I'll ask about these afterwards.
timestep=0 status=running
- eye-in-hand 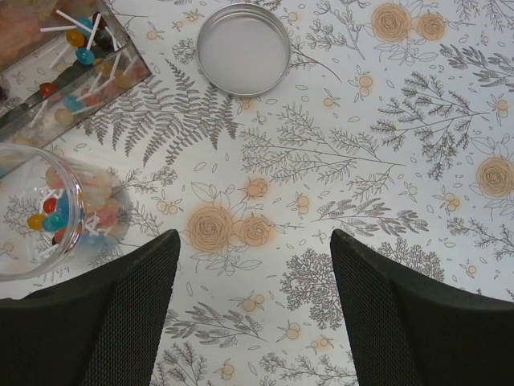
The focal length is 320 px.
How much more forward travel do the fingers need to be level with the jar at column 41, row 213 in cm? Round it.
roughly 8 cm
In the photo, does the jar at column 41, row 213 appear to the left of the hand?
yes
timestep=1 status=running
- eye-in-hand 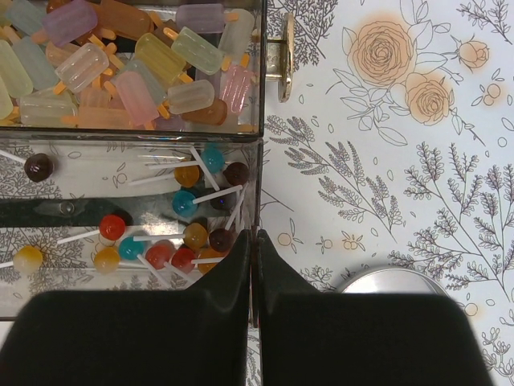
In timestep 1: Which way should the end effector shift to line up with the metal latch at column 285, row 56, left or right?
right
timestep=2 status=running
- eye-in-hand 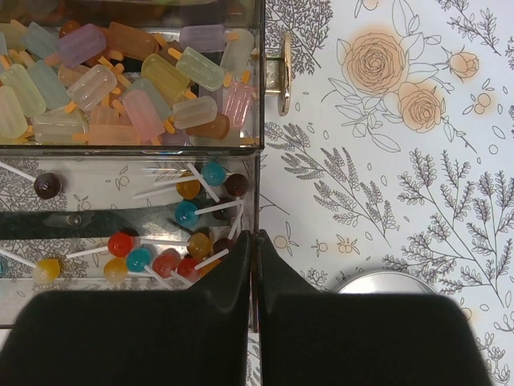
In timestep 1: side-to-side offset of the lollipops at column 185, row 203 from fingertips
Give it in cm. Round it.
4 cm to the left
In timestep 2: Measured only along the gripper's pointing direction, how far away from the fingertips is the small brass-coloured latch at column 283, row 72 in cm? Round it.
roughly 7 cm
